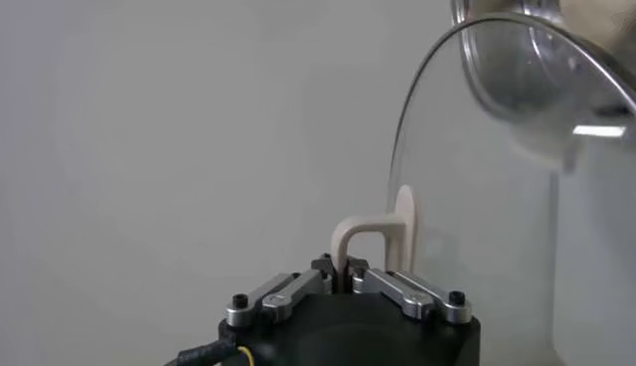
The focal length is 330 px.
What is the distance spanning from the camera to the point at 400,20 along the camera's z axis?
524 mm

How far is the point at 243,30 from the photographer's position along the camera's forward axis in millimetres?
552

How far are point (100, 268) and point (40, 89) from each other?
0.362 m

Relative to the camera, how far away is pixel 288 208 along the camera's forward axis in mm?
600

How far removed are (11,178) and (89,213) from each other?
0.565 feet

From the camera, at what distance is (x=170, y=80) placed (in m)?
0.581

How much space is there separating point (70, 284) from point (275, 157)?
52.3 centimetres

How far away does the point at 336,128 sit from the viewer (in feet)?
1.854

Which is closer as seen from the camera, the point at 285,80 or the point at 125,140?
the point at 285,80

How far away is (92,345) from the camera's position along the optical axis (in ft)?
2.293

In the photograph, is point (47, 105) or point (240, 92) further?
point (47, 105)

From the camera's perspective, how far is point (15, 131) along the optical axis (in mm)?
626

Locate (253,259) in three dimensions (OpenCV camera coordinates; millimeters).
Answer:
(-129, 140, 625)

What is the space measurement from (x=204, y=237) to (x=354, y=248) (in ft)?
0.941

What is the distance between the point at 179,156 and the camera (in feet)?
1.981

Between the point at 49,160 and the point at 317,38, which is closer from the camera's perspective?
the point at 317,38

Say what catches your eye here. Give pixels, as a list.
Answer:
- glass (477, 229)

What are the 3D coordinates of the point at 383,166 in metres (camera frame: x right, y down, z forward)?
(0.108, -0.034, 0.569)
